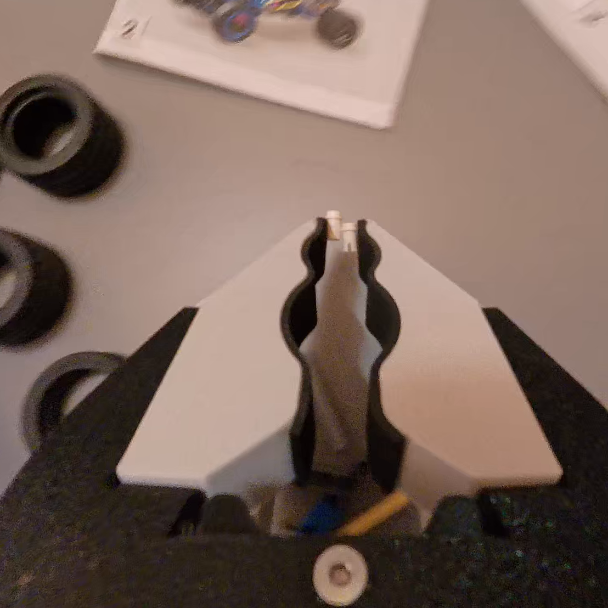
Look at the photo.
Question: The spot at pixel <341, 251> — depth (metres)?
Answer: About 0.177 m

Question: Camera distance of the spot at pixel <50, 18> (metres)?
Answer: About 0.205 m

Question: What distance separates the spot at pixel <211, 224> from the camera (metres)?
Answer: About 0.185 m

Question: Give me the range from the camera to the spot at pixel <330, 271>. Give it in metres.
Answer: About 0.177 m

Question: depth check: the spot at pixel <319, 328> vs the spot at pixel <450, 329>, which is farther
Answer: The spot at pixel <319, 328>

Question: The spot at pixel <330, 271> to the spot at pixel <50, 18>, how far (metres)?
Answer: About 0.175 m

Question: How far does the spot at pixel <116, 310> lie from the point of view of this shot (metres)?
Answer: About 0.186 m

